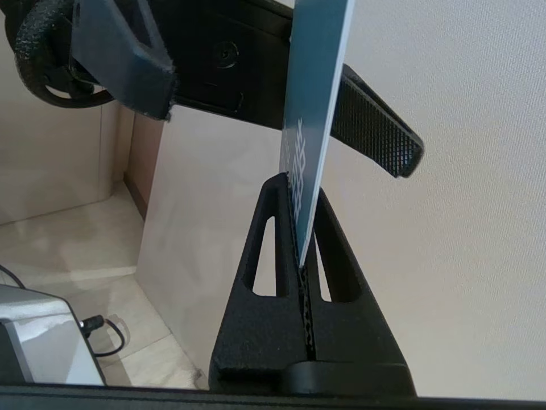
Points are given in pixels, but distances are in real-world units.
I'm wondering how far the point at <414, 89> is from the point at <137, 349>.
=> approx 788 mm
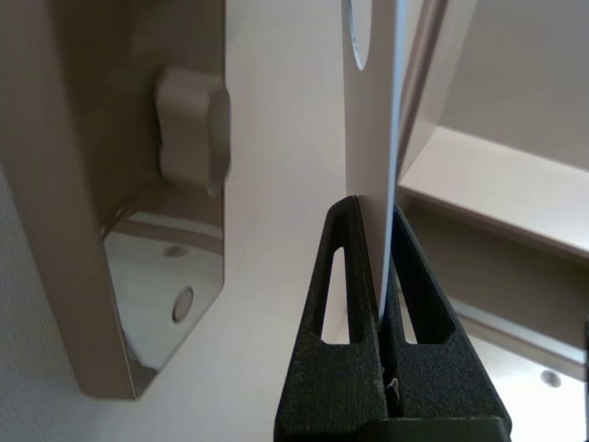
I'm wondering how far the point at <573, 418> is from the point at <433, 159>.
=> approx 760 mm
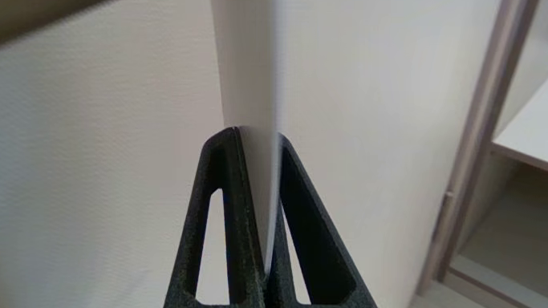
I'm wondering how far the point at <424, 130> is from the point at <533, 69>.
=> approx 425 mm
